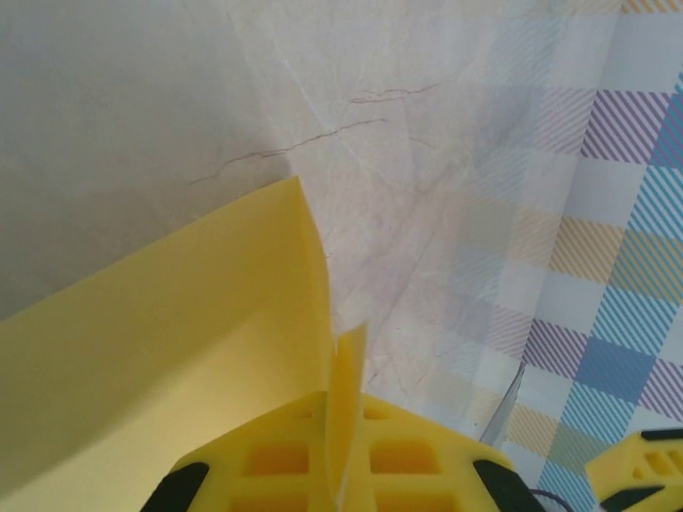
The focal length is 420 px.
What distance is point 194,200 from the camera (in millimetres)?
83

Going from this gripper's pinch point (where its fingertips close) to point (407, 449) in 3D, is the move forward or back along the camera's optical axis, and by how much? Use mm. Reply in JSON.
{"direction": "back", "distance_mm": 24}

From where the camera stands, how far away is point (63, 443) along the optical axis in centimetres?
7.5

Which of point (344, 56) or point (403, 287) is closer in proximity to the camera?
point (344, 56)

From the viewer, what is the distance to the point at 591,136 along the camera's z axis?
0.57 meters

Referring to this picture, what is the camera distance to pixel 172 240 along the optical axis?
8.2 centimetres

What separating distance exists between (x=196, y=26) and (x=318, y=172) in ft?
0.16

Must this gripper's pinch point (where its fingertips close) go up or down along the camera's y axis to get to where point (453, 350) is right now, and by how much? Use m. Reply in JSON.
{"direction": "down", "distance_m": 0.028}

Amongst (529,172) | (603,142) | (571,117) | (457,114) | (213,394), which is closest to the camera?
(213,394)

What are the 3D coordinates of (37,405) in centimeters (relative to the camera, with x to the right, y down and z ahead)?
(-5.0, 2.5, 7.0)

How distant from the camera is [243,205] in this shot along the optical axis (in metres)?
0.09

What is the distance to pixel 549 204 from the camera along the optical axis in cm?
44.2

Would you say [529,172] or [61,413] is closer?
[61,413]

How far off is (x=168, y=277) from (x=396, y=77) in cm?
9.3

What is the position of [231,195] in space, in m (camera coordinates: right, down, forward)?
(-0.023, -0.013, 0.091)

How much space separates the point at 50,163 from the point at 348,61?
0.251 feet

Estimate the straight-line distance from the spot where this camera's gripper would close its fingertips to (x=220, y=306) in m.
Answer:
0.04

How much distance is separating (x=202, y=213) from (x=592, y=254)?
0.67 meters

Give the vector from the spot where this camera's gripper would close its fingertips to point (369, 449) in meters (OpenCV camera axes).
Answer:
(0.005, -0.005, -0.027)

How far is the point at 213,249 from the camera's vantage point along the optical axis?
0.297 ft

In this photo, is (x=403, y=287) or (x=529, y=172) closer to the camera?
(x=403, y=287)

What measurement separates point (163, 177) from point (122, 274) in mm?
19

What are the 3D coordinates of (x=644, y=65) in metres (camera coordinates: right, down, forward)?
(0.389, -0.242, 0.523)

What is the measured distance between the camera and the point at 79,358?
0.07 meters

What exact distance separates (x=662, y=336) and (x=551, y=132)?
43.4 centimetres

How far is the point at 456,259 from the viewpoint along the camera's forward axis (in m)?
0.23

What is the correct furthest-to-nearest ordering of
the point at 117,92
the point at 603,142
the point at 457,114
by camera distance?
the point at 603,142 → the point at 457,114 → the point at 117,92
